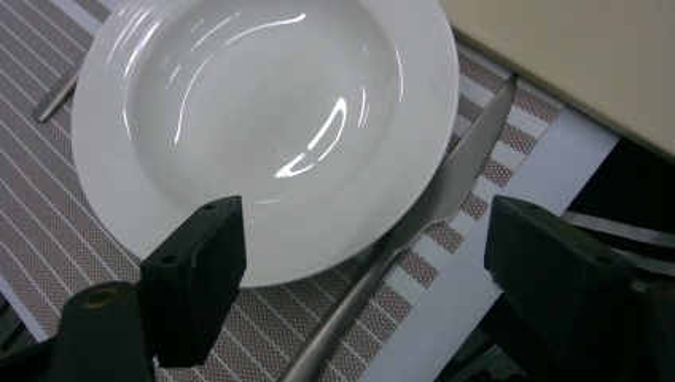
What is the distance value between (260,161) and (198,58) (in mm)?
83

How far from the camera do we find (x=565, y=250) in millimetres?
69

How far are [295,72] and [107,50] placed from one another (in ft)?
0.37

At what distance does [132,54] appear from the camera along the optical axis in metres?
0.21

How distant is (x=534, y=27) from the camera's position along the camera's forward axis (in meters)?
0.21

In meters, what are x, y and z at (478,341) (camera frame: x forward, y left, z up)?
(0.178, -0.073, -0.078)

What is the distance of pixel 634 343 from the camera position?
6.1cm

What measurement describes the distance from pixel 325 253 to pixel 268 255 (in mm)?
29

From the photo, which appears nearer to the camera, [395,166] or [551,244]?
[551,244]

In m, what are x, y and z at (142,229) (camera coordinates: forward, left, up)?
(0.175, 0.099, -0.020)

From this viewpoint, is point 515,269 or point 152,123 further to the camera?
point 152,123

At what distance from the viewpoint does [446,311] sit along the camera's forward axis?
0.583 ft

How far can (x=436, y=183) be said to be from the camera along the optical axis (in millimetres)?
195

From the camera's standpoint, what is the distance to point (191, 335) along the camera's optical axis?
69 mm

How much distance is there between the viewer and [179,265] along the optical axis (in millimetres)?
65

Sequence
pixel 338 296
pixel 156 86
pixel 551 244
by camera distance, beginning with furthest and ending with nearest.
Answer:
pixel 156 86 > pixel 338 296 > pixel 551 244

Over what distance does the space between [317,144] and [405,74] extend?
2.48 inches

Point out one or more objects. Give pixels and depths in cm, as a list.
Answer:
- knife (430, 207): 19.2 cm
